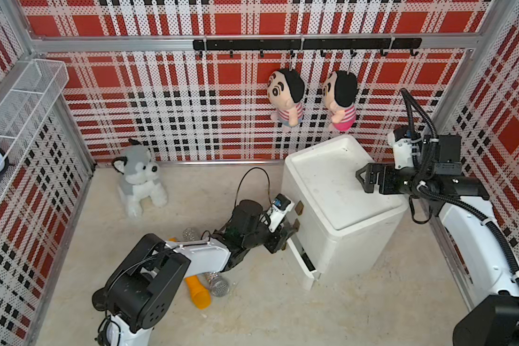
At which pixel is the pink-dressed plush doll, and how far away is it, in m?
(339, 90), 0.937 m
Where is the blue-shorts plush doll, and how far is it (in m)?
(286, 88), 0.930 m
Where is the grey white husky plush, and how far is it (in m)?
(137, 186), 1.027 m
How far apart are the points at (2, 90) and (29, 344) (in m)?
0.637
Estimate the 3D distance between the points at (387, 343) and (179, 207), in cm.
70.2
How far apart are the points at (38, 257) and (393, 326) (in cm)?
97.5
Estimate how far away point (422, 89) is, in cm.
105.5
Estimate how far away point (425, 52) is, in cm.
96.2
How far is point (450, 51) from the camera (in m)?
0.960
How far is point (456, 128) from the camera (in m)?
1.064
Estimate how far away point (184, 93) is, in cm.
106.7
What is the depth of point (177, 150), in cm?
126.0
